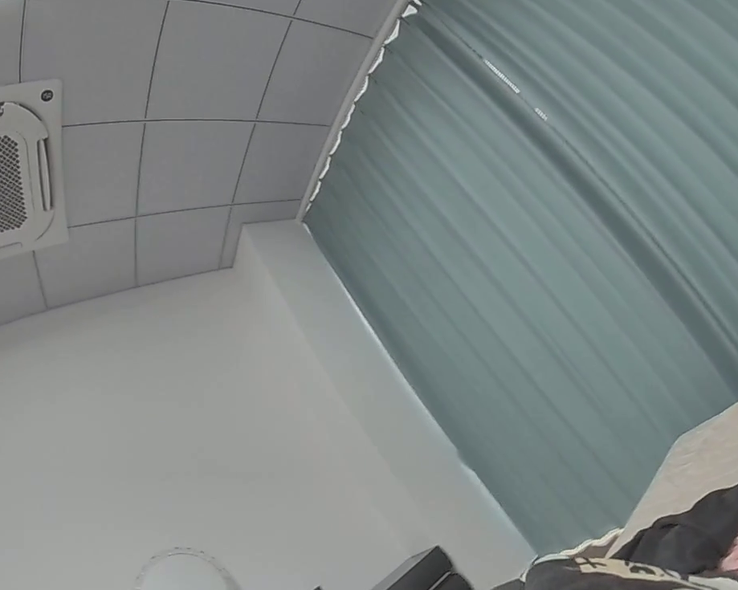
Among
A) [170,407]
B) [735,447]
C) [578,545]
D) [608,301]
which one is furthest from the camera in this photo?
[170,407]

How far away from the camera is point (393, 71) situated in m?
2.29

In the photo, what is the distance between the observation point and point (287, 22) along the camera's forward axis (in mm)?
1991

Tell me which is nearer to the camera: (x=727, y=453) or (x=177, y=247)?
(x=727, y=453)

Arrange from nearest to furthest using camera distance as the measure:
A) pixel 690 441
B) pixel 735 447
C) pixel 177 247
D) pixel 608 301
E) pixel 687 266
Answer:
pixel 735 447, pixel 690 441, pixel 687 266, pixel 608 301, pixel 177 247

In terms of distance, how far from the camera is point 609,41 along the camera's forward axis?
135.2cm

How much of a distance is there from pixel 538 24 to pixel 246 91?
1473 millimetres

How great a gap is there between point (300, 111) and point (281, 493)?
2.16 metres

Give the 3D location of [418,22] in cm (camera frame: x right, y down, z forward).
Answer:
(17.0, -146.9, 210.2)

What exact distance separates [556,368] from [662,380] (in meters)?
0.52

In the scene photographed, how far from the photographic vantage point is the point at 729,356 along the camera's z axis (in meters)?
1.13

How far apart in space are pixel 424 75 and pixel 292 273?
4.759ft

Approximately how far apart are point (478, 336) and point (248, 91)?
1.78 metres

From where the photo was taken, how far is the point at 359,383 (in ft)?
8.16

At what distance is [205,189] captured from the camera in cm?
259.1

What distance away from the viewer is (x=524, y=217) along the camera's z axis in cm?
179.2

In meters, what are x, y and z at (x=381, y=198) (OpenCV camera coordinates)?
(0.058, -0.568, 2.528)

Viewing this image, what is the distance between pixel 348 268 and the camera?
288.7 cm

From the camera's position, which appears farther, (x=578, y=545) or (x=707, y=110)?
(x=578, y=545)

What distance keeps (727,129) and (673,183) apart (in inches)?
11.18

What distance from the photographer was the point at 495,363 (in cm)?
206.0

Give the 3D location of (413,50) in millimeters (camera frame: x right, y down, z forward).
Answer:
(160, -1321, 2155)
